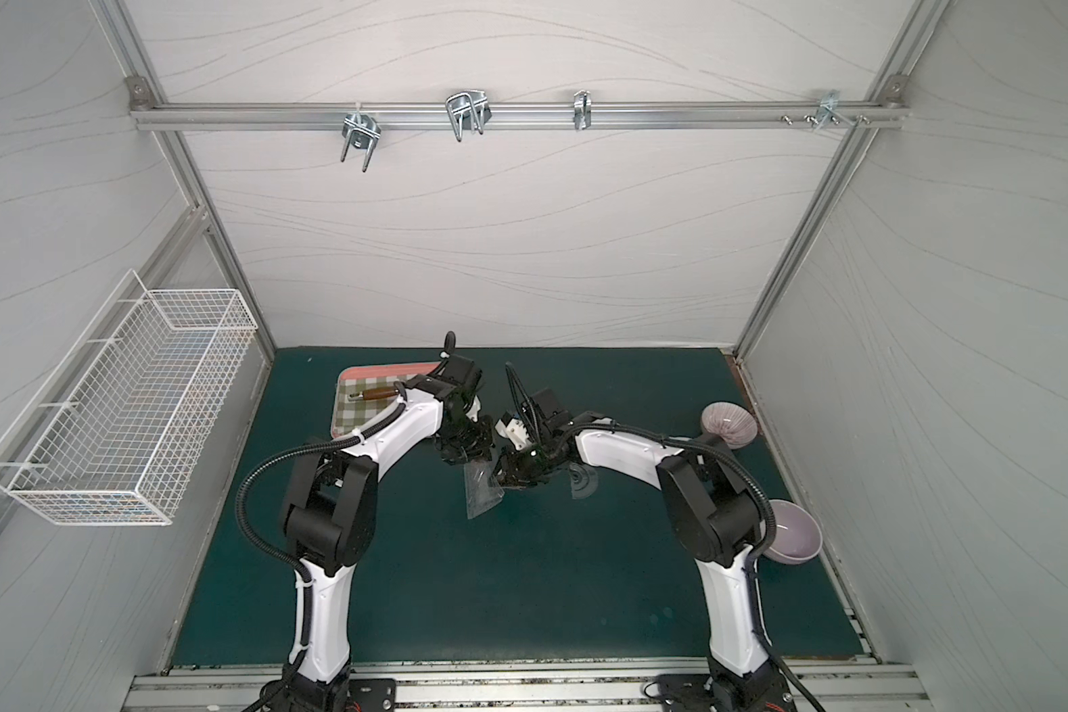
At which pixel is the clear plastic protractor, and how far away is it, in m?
(584, 480), 1.012 m
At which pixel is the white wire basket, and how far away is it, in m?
(115, 430), 0.693 m
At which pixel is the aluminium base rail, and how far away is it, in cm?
(189, 706), 75.9 cm
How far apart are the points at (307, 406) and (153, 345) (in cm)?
37.8
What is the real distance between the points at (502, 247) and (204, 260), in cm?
60.1
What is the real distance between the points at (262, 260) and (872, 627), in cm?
136.9
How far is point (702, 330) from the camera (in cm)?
122.5
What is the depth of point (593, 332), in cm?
122.7
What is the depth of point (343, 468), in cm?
57.0
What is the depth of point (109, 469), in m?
0.654
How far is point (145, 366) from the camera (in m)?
0.764
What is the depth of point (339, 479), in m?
0.579
